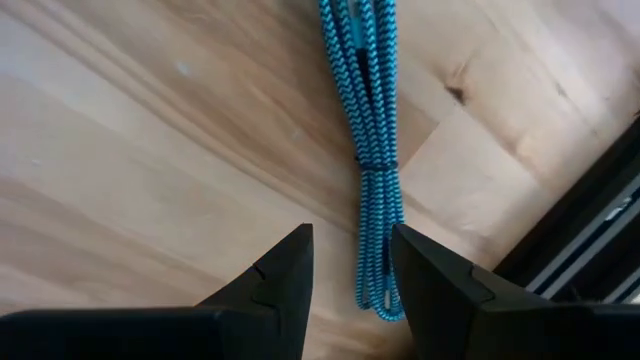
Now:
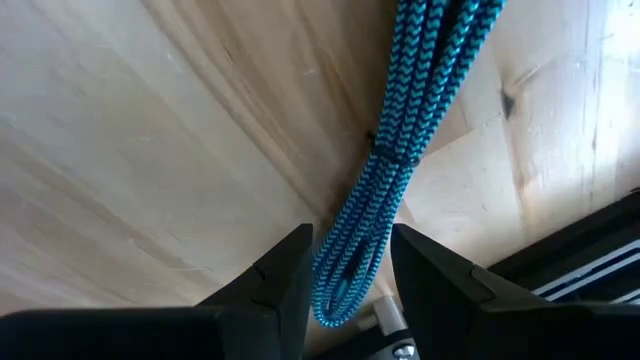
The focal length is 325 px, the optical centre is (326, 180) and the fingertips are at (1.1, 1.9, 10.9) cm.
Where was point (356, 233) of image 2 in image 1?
[375, 233]
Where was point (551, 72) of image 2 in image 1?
[479, 57]
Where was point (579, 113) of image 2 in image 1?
[527, 74]
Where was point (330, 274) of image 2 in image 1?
[373, 270]
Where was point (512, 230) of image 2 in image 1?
[531, 189]
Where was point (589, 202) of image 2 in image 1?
[596, 139]
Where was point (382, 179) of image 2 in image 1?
[375, 186]
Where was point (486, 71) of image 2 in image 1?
[424, 79]
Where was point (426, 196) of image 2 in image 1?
[431, 186]
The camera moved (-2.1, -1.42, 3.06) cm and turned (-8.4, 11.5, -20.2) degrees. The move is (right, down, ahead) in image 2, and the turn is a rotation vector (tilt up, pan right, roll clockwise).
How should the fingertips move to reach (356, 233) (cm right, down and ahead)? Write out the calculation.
Match in image 1: (375, 233)
Lens distortion: small
Corrected for the turn = (375, 233) rotated by (8.4, -11.5, 20.2) degrees = (298, 188)
Parallax in x = 298 - 356 = -58 px
Pixels from centre = 298 - 326 = -28 px
Depth = (focal length * move right - pixels from centre * move ahead) / parallax = (325 * (-2.1) - (-28) * 3.06) / (-58) = (-682.5 - (-85.68)) / (-58) = -596.82 / (-58) = 10.3 cm
Right of the camera = (x - centre x) * depth / focal length = (356 - 326) * 10.3 / 325 = 1.0 cm
Down from the camera = (y - centre y) * depth / focal length = (233 - 180) * 10.3 / 325 = 1.7 cm
From the fingertips = (right, down, depth) - fingertips = (1.0, 1.7, 10.3) - (1.1, 1.9, 10.9) = (-0.1, -0.2, -0.6) cm
Would closing now pinch that exact spot? yes
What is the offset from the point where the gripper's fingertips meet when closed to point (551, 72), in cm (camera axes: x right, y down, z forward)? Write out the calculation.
Match in image 1: (479, 57)
Lens distortion: small
Corrected for the turn = (479, 57) rotated by (8.4, -11.5, 20.2) degrees = (451, 62)
Parallax in x = 451 - 551 = -100 px
Pixels from centre = 451 - 326 = 125 px
Depth = (focal length * move right - pixels from centre * move ahead) / parallax = (325 * (-2.1) - 125 * 3.06) / (-100) = (-682.5 - 382.5) / (-100) = -1065 / (-100) = 10.7 cm
Right of the camera = (x - centre x) * depth / focal length = (551 - 326) * 10.7 / 325 = 7.4 cm
Down from the camera = (y - centre y) * depth / focal length = (72 - 180) * 10.7 / 325 = -3.6 cm
From the fingertips = (right, down, depth) - fingertips = (7.4, -3.6, 10.7) - (1.1, 1.9, 10.9) = (6.3, -5.5, -0.2) cm
Would closing now pinch that exact spot? no
